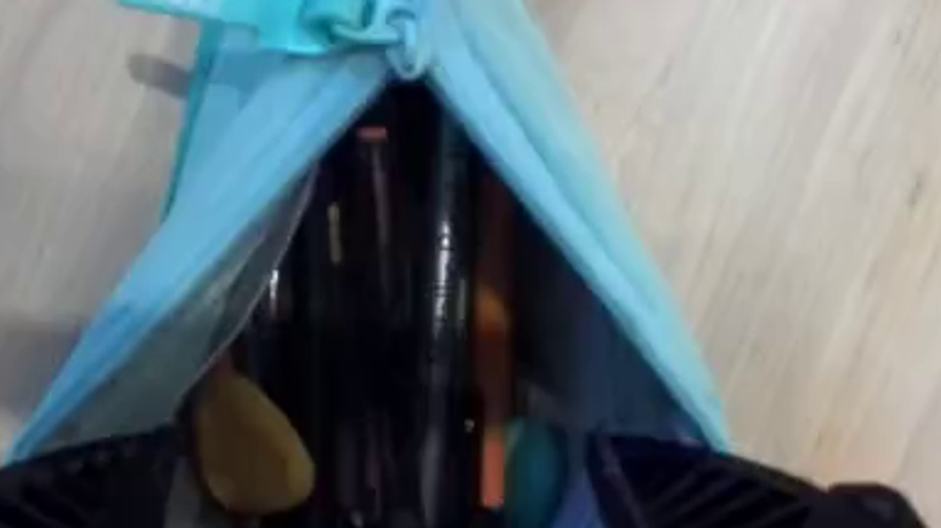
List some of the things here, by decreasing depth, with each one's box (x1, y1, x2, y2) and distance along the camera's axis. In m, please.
- yellow oval object: [192, 366, 314, 516]; 0.235 m
- orange pencil: [474, 169, 516, 508]; 0.227 m

